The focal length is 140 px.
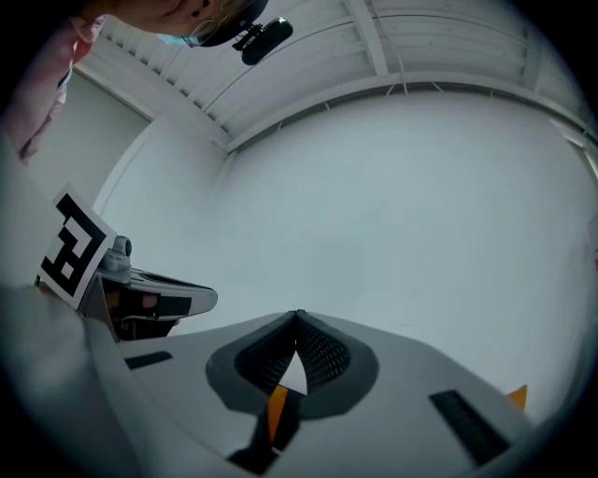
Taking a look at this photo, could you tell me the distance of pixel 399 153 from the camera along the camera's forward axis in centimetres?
57.5

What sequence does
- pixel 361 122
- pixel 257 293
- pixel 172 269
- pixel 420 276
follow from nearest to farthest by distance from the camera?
1. pixel 420 276
2. pixel 257 293
3. pixel 361 122
4. pixel 172 269

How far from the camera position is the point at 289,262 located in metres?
0.668

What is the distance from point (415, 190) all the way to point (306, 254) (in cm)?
56.2

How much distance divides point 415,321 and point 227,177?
6.118 feet

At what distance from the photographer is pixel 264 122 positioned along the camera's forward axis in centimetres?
118.0

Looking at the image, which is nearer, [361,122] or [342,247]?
[342,247]

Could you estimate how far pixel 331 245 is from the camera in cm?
59.8

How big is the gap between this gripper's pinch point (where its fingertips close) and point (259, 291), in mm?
660

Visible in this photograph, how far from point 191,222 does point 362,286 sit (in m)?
1.517

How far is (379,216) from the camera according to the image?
0.537 m

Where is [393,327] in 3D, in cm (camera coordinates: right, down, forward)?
(32.2, 30.4, 38.2)

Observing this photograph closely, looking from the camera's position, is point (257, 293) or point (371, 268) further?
point (257, 293)

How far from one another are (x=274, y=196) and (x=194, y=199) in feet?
3.199

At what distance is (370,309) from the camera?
44.2cm

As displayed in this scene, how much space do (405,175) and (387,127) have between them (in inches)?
16.84

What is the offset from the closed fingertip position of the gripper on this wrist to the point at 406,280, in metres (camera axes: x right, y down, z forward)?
(0.383, 0.095, 0.308)

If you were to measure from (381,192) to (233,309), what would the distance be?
995 millimetres

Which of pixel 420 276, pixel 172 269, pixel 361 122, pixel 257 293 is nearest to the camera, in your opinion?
pixel 420 276

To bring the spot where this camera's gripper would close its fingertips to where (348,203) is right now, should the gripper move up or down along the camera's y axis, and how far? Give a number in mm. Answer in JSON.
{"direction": "up", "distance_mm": 217}

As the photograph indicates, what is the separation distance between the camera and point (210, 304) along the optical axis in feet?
0.433

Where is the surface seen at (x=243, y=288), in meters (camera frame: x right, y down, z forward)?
(-0.321, 0.289, 0.748)

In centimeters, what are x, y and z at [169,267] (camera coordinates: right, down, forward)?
(-116.6, 26.1, 98.5)

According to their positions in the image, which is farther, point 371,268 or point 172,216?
point 172,216

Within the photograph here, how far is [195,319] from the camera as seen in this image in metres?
0.865

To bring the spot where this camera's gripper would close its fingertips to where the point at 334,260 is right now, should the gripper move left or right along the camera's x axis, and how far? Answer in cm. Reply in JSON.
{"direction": "right", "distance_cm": 15.3}

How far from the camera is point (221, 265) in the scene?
90.8 cm
